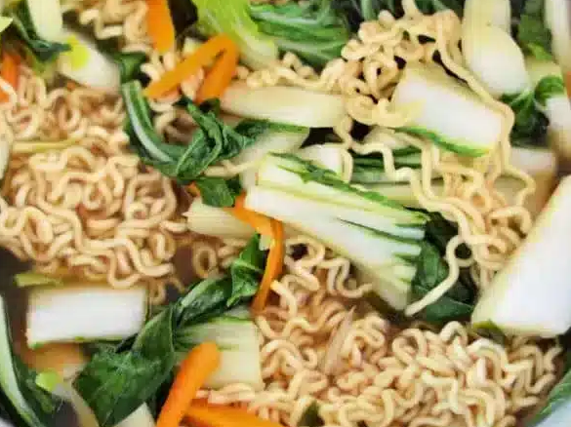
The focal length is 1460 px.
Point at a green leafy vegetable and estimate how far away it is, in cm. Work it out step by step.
Position in the image: (161, 342)
Edge pixels: (89, 406), (260, 253)
Size in the image = √((260 - 89)² + (406 - 253)²) = 229 px
True size ≈ 6.8 cm
Distance from the camera = focal length · true size / size in the image = 1460 · 6.8 / 229 = 43.4 cm
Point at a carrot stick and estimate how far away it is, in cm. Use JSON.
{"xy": [184, 391], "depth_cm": 42.8}
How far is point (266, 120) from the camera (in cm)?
46.1
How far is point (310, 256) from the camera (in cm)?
45.0
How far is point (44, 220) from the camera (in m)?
0.457
